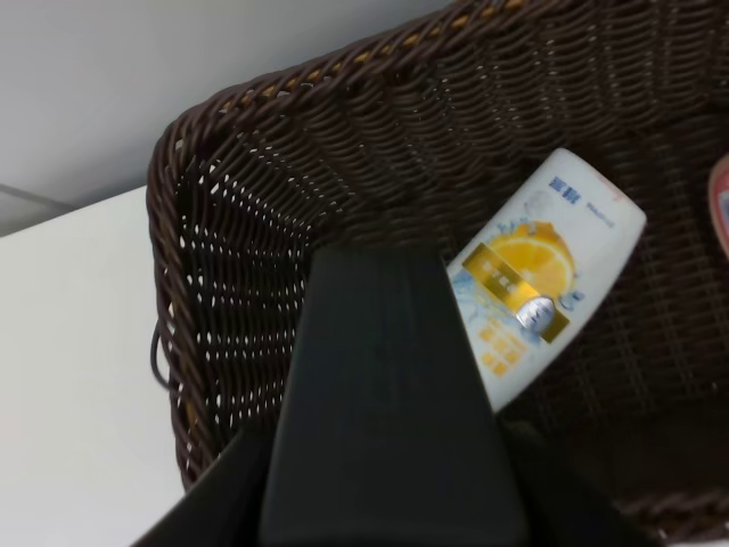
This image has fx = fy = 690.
The camera sees pixel (x=560, y=263) at a depth of 29 centimetres.
Of the two, pixel (x=635, y=38) and pixel (x=90, y=283), the one nearest the camera is pixel (x=635, y=38).
The depth at pixel (x=563, y=90) is 30 centimetres.
